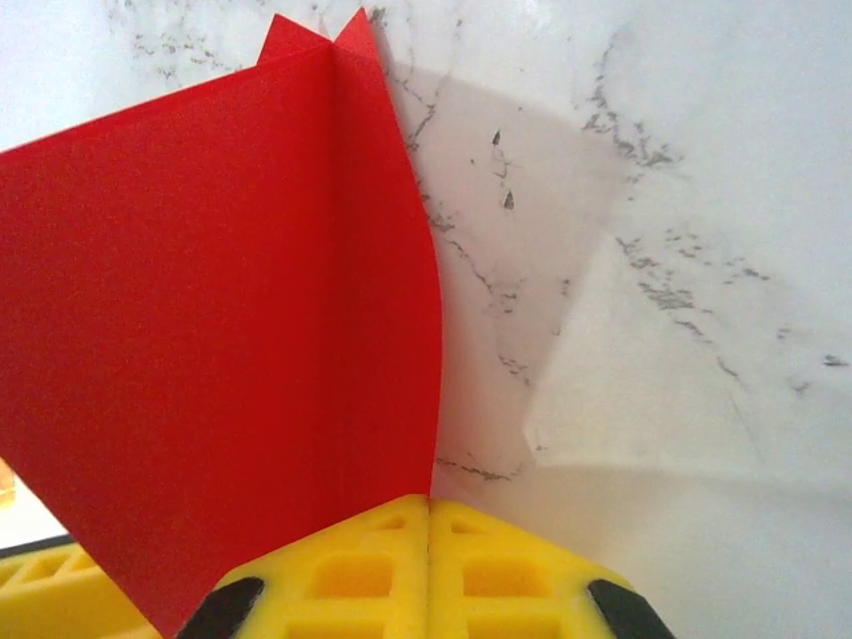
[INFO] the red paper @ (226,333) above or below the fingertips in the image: above
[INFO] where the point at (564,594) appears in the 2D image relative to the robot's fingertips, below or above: below
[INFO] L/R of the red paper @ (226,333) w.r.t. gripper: left
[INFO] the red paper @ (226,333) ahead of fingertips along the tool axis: 1 cm
